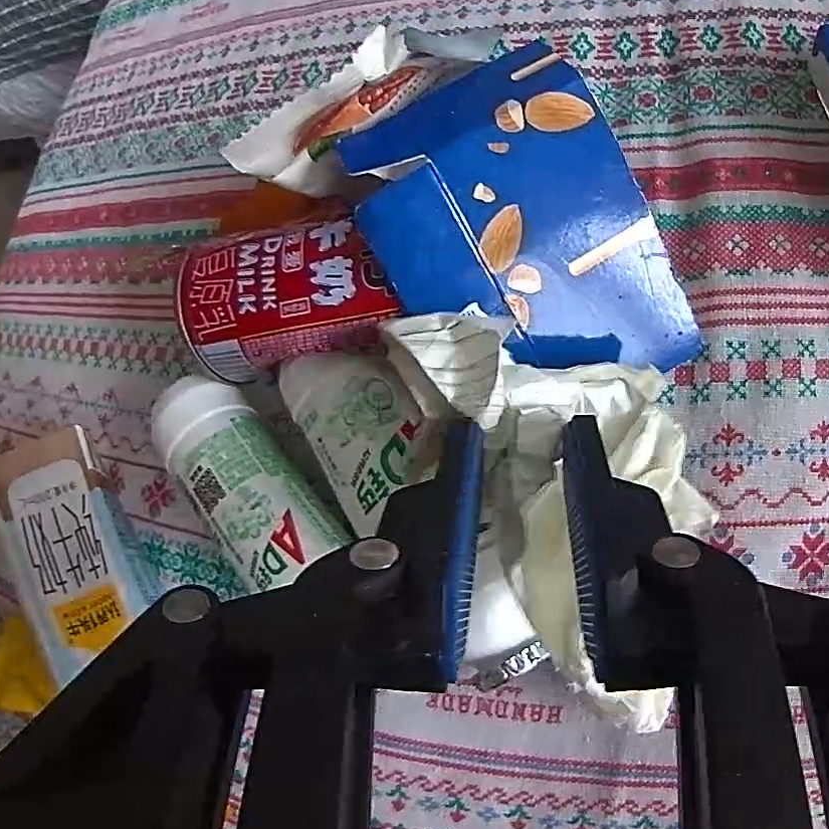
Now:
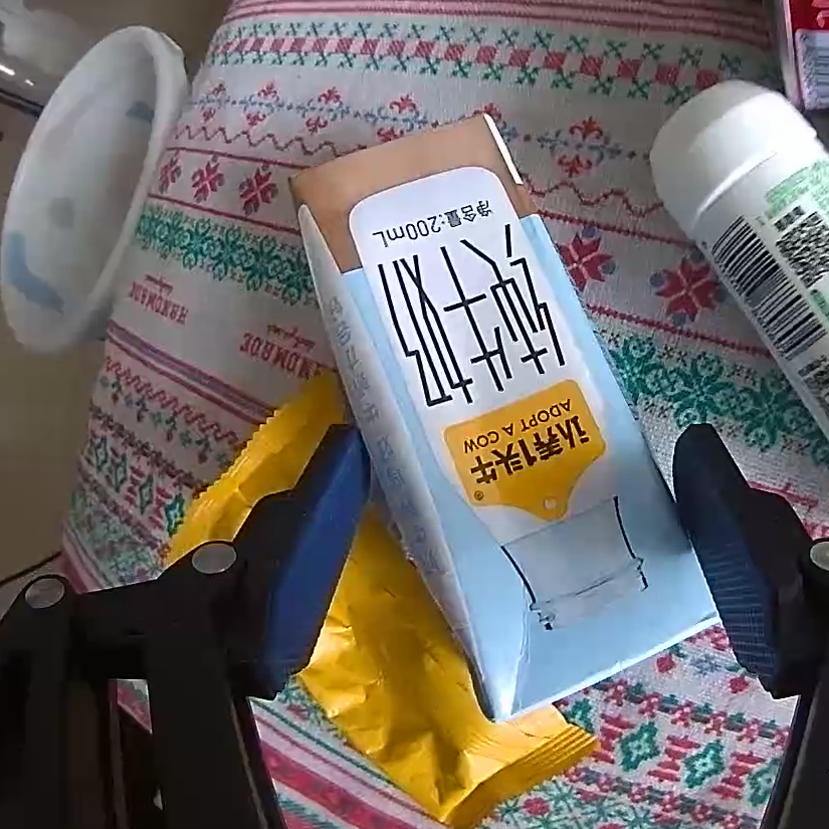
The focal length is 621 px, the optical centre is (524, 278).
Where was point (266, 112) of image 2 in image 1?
[6, 392]
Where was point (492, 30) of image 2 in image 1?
[112, 330]
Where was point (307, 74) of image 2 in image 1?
[24, 364]
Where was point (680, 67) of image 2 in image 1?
hidden
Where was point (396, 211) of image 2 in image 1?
[30, 486]
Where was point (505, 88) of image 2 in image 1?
[119, 375]
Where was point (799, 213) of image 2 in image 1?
[200, 469]
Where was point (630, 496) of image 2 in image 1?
hidden
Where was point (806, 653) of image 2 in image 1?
on the gripper
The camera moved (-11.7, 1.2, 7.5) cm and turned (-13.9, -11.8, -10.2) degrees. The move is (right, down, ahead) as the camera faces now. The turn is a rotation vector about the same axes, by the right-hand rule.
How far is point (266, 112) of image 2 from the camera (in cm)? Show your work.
Same point in image 1: (6, 392)
Lens distortion: too large to triangulate
Estimated depth ≈ 20.1 cm
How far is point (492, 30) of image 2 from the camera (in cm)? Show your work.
Same point in image 1: (112, 330)
Lens distortion: too large to triangulate
Estimated depth ≈ 18.0 cm
